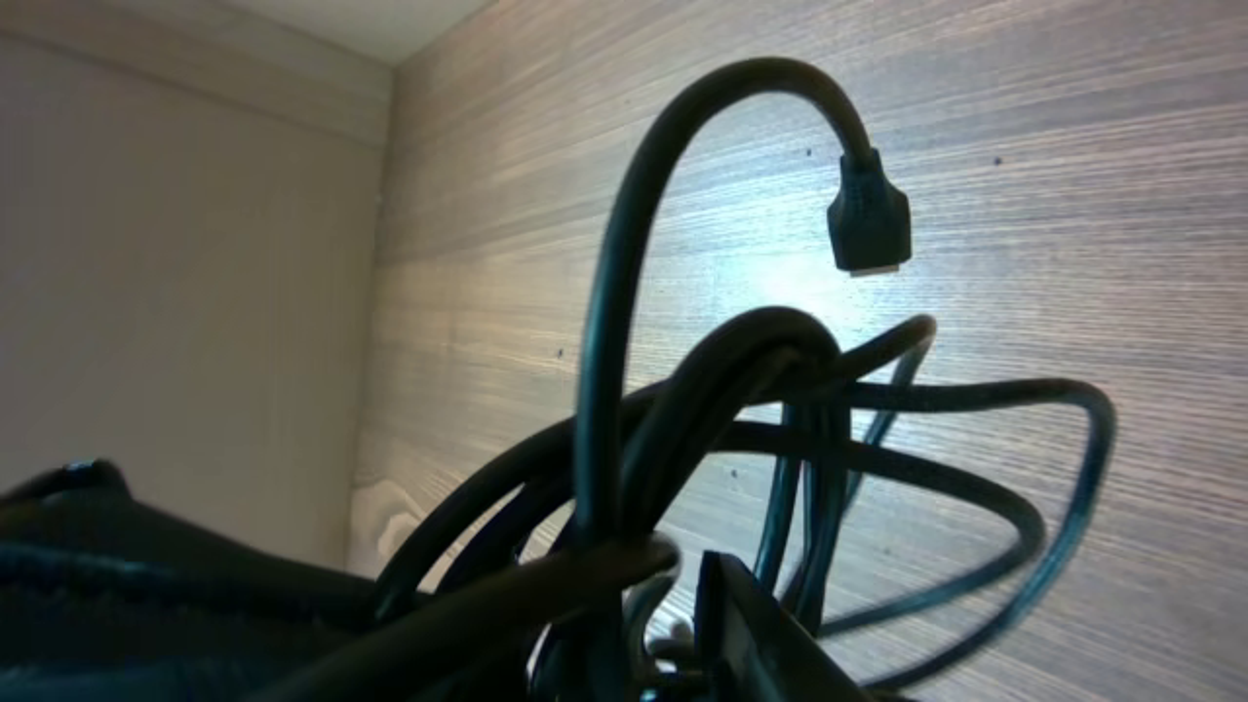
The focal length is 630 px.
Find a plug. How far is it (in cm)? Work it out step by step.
Location: (868, 213)
Edge pixels: (827, 219), (907, 205)
Apparent size = sqrt((907 - 827)**2 + (219 - 205)**2) = 81 px
True size ~ 2.0 cm
Depth = focal length * true size / apparent size = 630 * 2.0 / 81 = 15.6 cm
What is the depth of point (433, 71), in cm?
77.5
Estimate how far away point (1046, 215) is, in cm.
27.6
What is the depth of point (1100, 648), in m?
0.252
